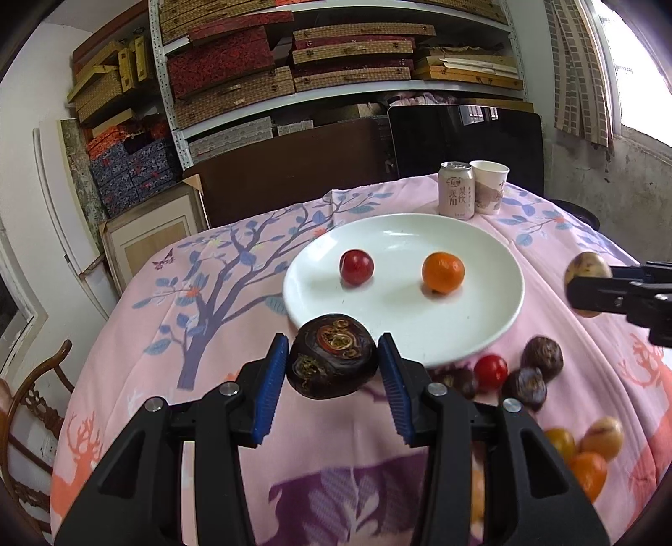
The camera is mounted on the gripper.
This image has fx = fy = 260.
If the camera may only move in a straight line, which of the dark wrinkled fruit at pixel <332, 359> or the red fruit at pixel <355, 266> is the longer trip to bump?
A: the red fruit
B: the dark wrinkled fruit
A
Panning which way, left or right, would bring the paper cup through the centre of the view before it exits?
A: right
B: left
A
To retreat from the paper cup, should a gripper at the image's centre head right or left in the picture?
A: right
B: left
B
